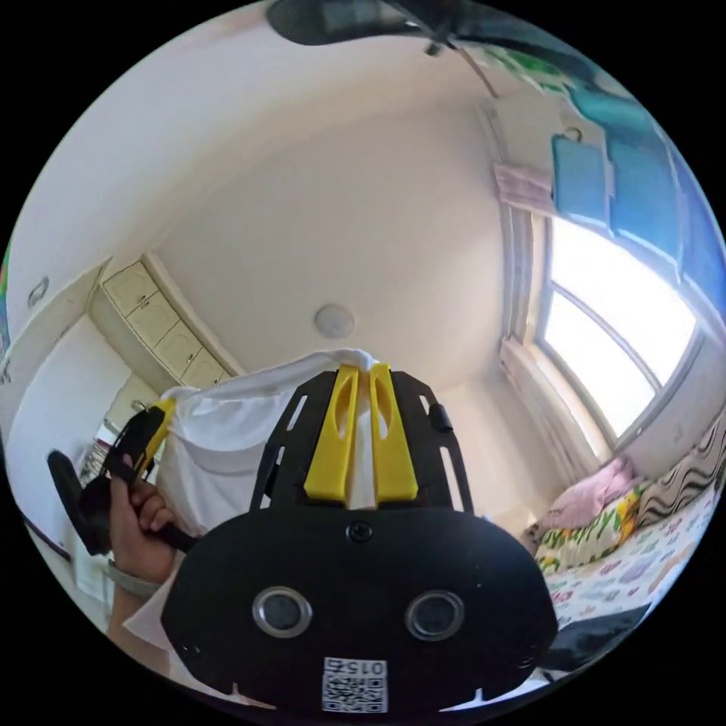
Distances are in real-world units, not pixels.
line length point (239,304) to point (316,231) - 1.26 metres.
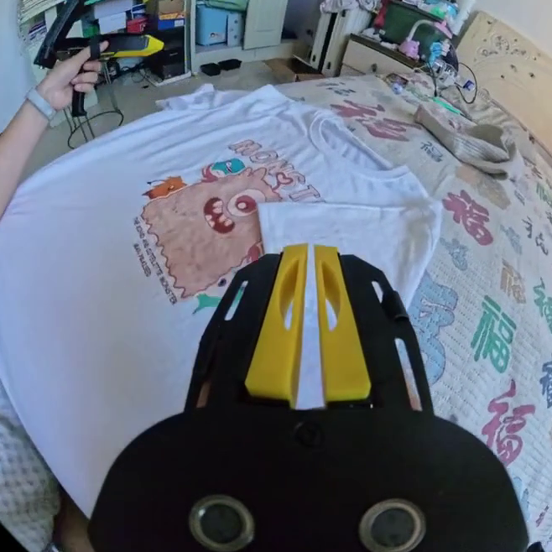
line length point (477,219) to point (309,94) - 0.58 metres.
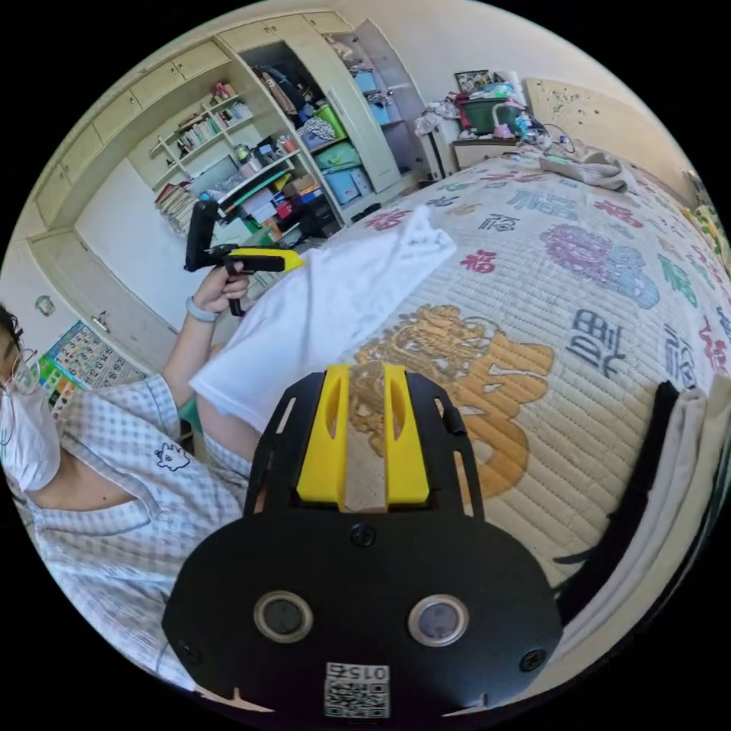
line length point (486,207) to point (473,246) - 0.18 metres.
